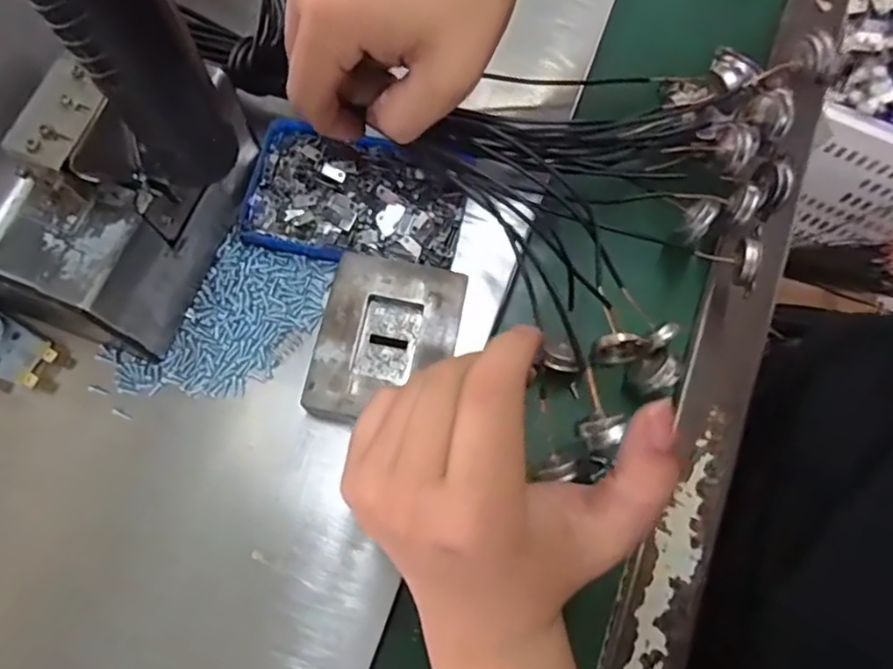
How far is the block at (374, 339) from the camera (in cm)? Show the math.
Opposite edges: (392, 259), (351, 426)
True span ≈ 8.3 cm
Apparent span = √((392 - 351)² + (426 - 259)²) = 172 px
Focal length ≈ 630 px
Distance from the camera = focal length · true span / apparent span = 630 · 8.3 / 172 = 30.4 cm
